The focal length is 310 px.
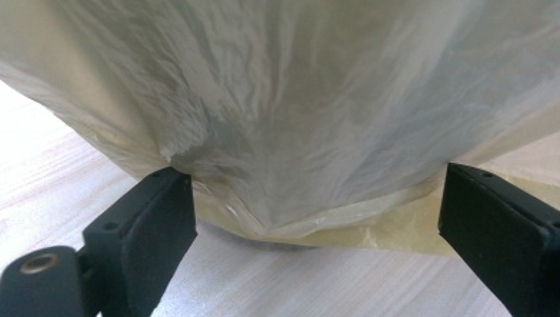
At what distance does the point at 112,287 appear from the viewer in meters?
0.065

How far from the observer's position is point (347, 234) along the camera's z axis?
0.595 ft

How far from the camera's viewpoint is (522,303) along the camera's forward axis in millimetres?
68

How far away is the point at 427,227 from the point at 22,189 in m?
0.242

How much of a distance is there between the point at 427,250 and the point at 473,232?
0.380ft

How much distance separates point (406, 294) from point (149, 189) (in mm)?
157

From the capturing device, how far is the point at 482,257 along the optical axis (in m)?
0.080

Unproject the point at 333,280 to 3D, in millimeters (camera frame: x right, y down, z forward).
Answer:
(30, 69, 174)

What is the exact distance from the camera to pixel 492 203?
0.249 feet

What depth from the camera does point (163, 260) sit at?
3.15 inches

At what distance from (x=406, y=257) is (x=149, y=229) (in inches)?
6.34

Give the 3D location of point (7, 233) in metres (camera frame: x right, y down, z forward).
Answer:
(-0.146, 0.040, 0.169)

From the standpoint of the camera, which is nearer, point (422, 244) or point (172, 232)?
point (172, 232)

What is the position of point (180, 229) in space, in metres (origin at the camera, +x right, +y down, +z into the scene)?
(-0.029, 0.021, 0.091)

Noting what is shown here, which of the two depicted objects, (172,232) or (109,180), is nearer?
(172,232)

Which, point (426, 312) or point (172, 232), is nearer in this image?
point (172, 232)

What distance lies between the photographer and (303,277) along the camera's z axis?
0.173m

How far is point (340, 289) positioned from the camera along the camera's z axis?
172 millimetres

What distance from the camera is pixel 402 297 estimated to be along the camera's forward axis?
0.567 ft

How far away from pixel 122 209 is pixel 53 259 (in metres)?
0.016

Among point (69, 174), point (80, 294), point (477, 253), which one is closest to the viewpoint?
point (80, 294)

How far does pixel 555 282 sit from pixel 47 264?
0.337 feet

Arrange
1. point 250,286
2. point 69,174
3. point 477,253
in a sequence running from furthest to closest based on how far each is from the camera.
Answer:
1. point 69,174
2. point 250,286
3. point 477,253
